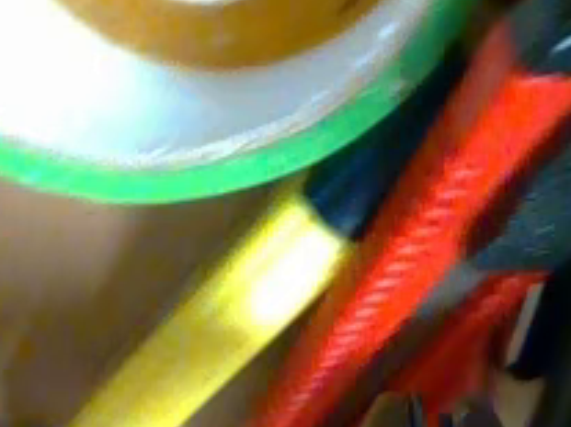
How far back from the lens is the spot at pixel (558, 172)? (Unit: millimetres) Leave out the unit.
103

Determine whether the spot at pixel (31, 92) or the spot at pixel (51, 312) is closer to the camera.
spot at pixel (31, 92)

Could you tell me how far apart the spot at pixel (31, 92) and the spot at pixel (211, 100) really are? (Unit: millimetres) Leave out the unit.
24

